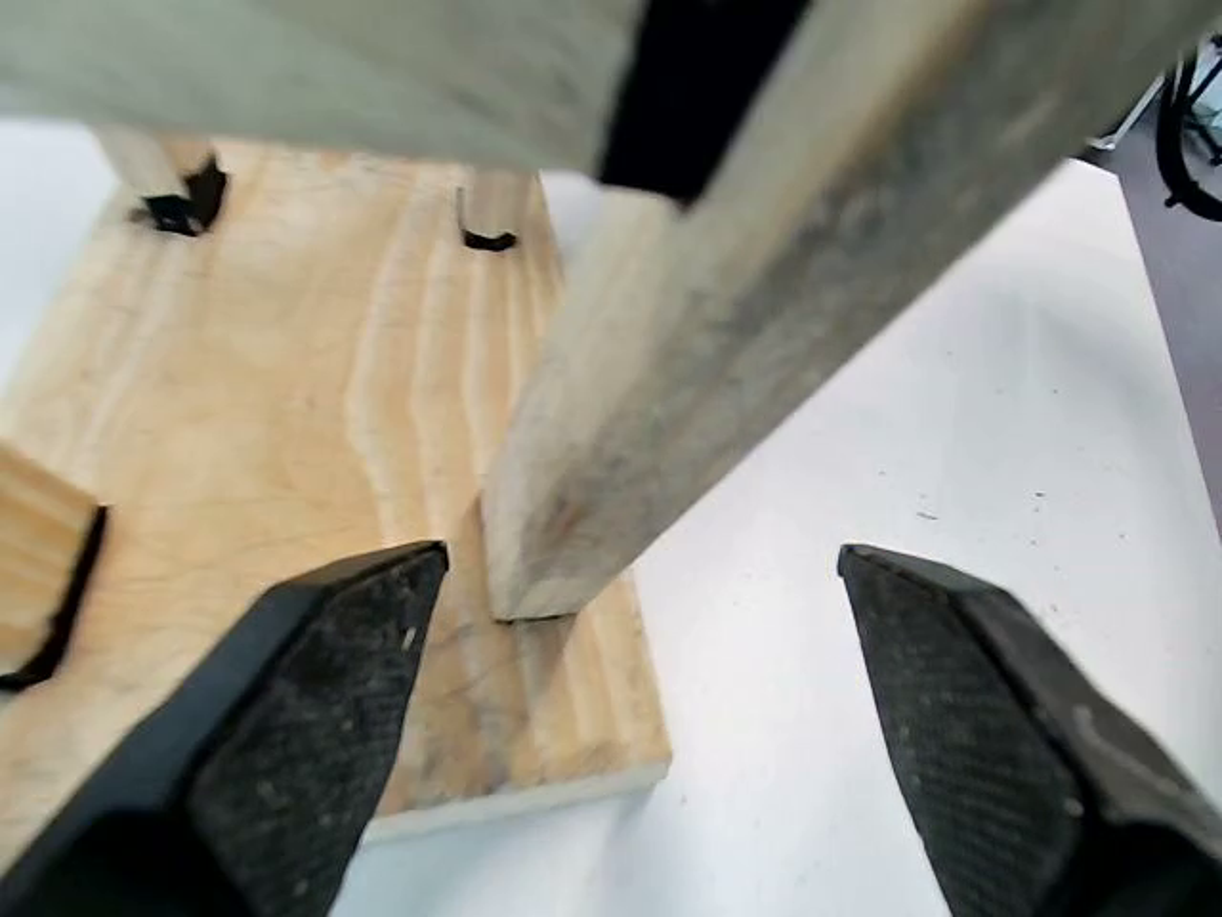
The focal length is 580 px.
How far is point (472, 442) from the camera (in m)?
0.152
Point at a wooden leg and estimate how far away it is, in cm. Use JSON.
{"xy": [898, 132], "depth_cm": 4.3}
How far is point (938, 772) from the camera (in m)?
0.070
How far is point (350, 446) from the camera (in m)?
0.144
